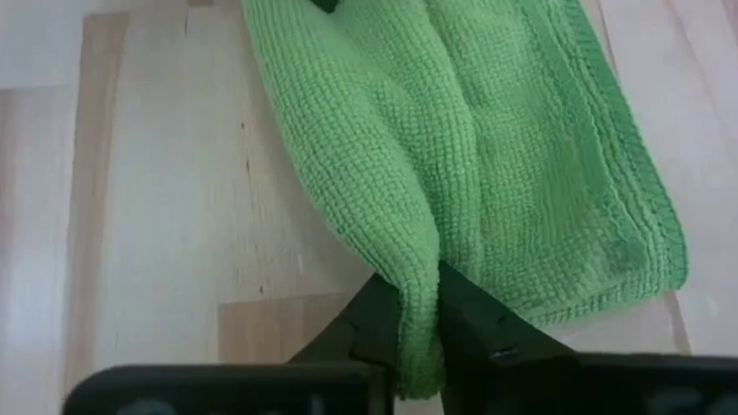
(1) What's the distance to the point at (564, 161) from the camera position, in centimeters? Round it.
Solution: 11 centimeters
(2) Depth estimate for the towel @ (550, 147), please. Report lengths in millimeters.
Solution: 111 millimeters
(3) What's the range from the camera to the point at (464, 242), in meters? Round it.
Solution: 0.10 meters
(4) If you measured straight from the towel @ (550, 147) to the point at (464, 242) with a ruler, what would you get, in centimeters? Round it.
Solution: 4 centimeters
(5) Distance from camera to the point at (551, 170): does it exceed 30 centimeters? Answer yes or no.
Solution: no
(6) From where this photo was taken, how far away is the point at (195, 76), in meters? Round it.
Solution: 0.12 meters
